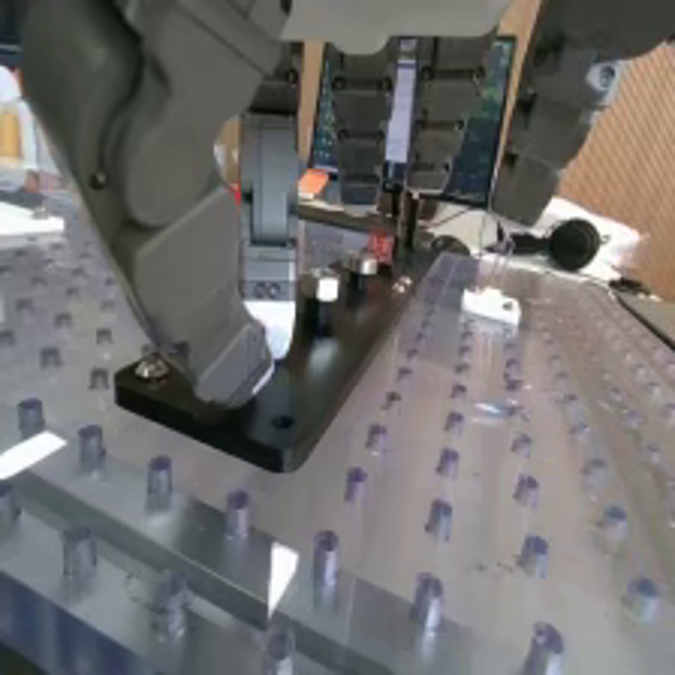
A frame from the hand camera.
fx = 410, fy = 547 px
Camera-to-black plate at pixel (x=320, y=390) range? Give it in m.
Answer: 0.146
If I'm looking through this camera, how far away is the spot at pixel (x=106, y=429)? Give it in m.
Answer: 0.124
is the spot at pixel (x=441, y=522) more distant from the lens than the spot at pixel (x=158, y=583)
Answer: Yes
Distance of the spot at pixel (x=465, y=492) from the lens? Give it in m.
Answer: 0.123
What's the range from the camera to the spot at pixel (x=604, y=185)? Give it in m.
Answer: 2.290
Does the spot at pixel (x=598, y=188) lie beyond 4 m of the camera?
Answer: No
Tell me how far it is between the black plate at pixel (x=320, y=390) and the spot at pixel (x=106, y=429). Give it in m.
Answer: 0.068
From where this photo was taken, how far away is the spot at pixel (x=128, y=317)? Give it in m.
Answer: 0.197
